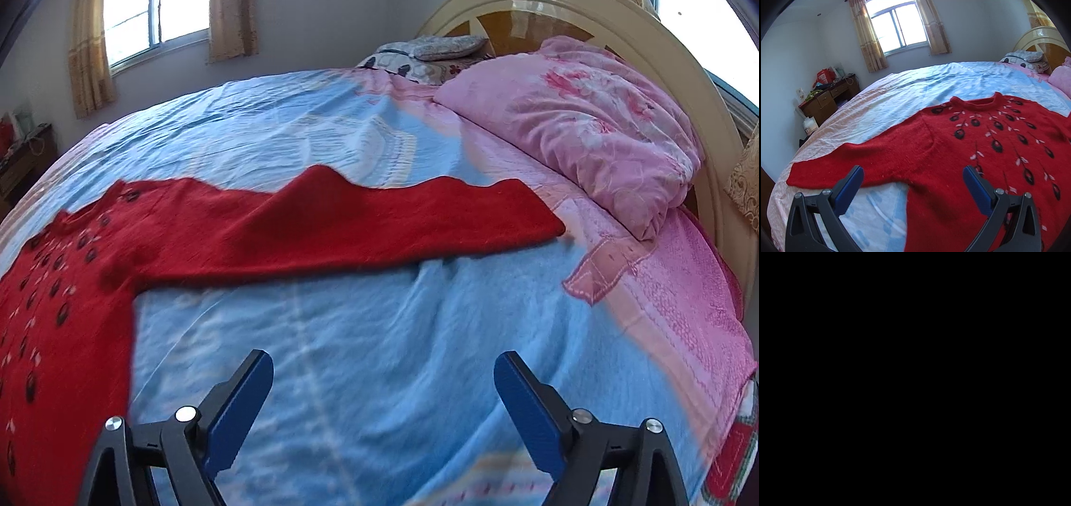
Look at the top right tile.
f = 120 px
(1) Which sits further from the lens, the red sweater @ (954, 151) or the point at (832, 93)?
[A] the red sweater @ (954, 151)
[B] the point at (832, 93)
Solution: [B] the point at (832, 93)
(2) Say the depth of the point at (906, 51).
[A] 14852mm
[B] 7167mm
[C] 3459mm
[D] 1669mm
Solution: [D] 1669mm
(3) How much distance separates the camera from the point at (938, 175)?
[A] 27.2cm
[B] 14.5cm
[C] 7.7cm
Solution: [B] 14.5cm
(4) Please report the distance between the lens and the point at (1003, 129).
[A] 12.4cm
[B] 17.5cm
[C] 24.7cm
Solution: [B] 17.5cm
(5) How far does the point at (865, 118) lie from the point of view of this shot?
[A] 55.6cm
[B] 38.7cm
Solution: [B] 38.7cm
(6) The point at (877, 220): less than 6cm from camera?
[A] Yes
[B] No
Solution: [B] No
